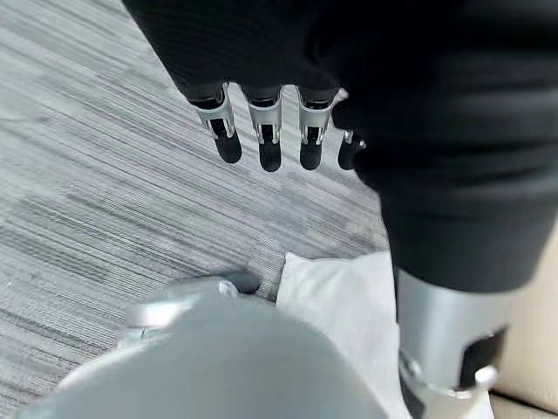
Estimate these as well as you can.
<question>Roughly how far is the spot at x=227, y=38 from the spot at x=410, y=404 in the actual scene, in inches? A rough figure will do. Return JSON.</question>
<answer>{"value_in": 5}</answer>
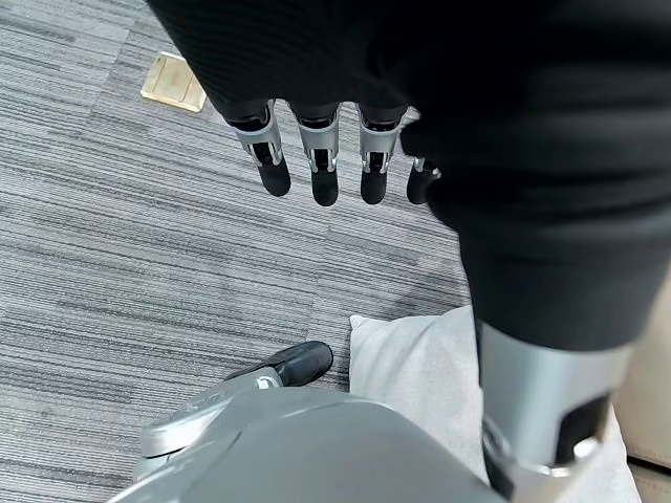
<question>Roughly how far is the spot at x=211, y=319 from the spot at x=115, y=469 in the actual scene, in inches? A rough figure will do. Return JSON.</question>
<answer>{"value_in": 10}</answer>
